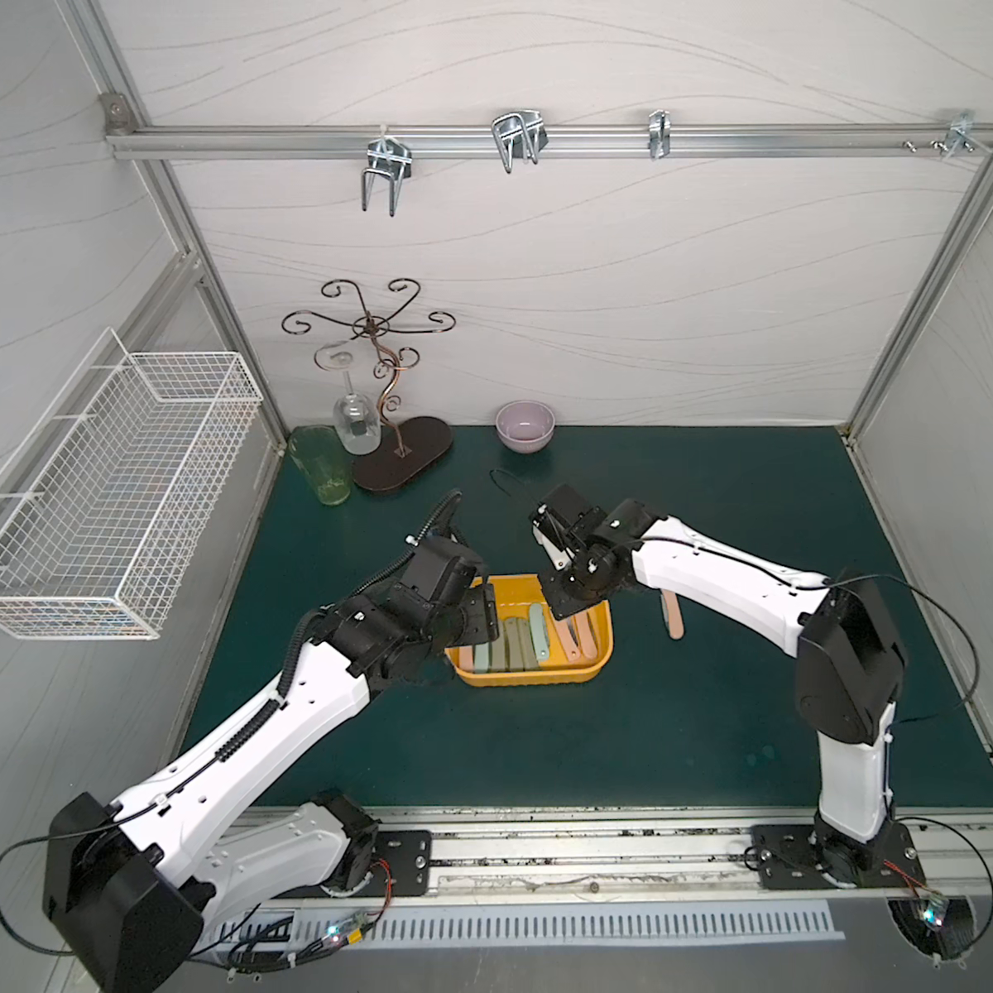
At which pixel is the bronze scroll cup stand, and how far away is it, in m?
(405, 455), 1.179 m
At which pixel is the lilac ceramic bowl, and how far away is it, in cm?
(523, 428), 120.8 cm
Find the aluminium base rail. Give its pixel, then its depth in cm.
(685, 853), 76.8 cm
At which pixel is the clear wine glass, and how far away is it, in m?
(364, 435), 0.943 m
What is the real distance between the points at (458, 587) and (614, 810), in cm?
44.5
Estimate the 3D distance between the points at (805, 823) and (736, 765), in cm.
10.3
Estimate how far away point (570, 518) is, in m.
0.69
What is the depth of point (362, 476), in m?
1.14
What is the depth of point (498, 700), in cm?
89.5
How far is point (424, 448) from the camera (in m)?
1.19
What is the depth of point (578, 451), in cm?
123.4
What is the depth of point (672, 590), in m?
0.60
